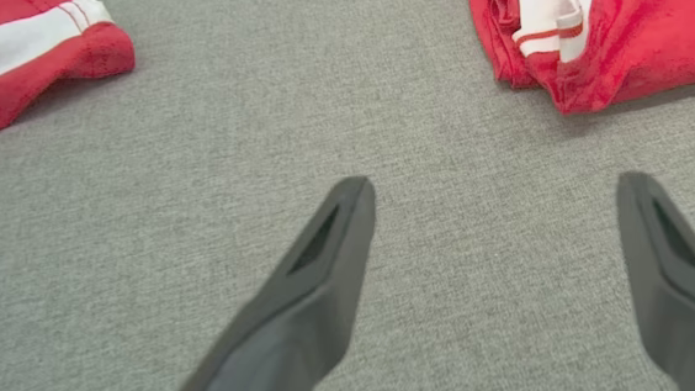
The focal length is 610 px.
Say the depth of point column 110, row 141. ~0.275 m
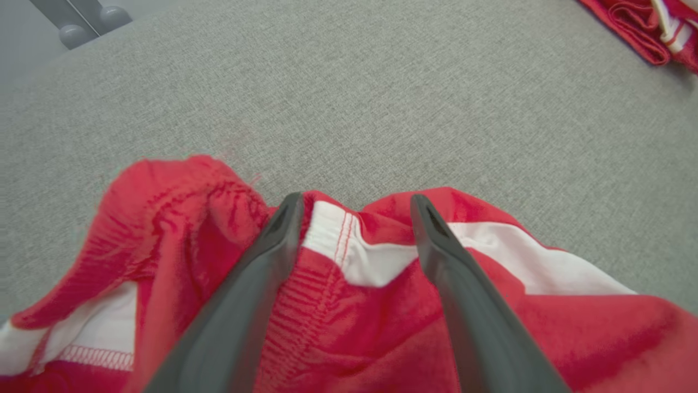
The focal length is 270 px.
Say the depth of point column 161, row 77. ~0.173 m
